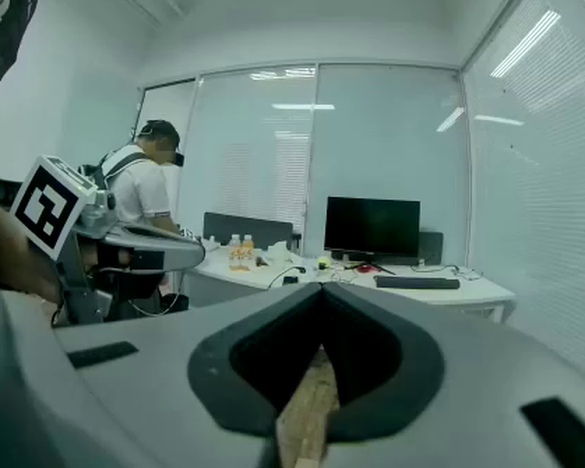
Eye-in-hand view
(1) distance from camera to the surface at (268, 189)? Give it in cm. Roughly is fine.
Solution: Around 164 centimetres
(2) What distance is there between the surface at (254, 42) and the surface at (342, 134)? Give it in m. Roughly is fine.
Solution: Around 1.32 metres
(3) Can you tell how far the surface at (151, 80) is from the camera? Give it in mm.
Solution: Around 1891 millimetres
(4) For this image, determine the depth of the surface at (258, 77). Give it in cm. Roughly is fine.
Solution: Around 154 centimetres
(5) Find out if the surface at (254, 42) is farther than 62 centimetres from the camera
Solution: Yep
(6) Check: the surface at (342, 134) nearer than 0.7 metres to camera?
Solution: Nope
